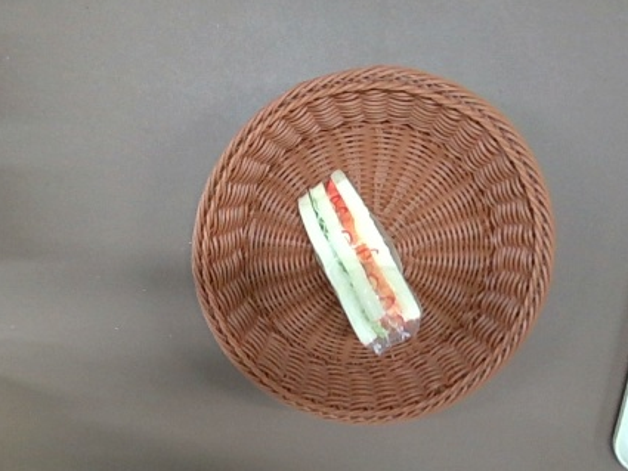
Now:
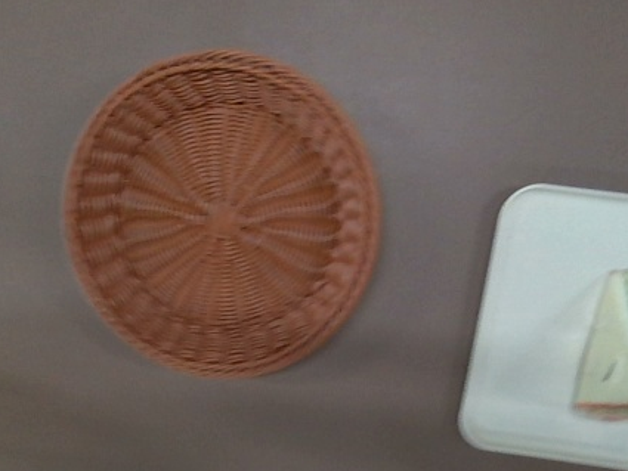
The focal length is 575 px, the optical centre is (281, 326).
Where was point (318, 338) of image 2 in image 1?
[483, 379]
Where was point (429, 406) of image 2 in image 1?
[579, 432]
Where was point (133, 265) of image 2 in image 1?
[263, 304]
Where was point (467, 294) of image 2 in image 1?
[626, 316]
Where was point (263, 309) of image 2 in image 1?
[408, 344]
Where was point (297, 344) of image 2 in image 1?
[459, 386]
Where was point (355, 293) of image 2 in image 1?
[525, 329]
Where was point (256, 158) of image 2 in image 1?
[401, 182]
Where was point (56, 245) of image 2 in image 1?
[169, 286]
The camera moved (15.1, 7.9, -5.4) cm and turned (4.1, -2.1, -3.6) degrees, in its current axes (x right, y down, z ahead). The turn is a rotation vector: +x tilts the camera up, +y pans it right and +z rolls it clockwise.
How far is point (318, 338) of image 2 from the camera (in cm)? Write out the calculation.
Match in image 1: (483, 379)
Lens distortion: small
Corrected for the turn = (483, 379) rotated by (-4.1, 2.1, 3.6) degrees = (504, 435)
Parallax in x = 504 - 318 = 186 px
Pixels from centre = 504 - 281 = 223 px
Depth = (focal length × move right - pixels from centre × move ahead) / parallax = (575 × 15.1 - 223 × (-5.4)) / 186 = (8682.5 - (-1204.2)) / 186 = 9886.7 / 186 = 53.2 cm
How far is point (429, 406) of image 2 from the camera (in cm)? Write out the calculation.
Match in image 1: (579, 432)
Lens distortion: small
Corrected for the turn = (579, 432) rotated by (-4.1, 2.1, 3.6) degrees = (603, 498)
Parallax in x = 603 - 429 = 174 px
Pixels from centre = 603 - 281 = 322 px
Depth = (focal length × move right - pixels from centre × move ahead) / parallax = (575 × 15.1 - 322 × (-5.4)) / 174 = (8682.5 - (-1738.8)) / 174 = 10421.3 / 174 = 59.9 cm
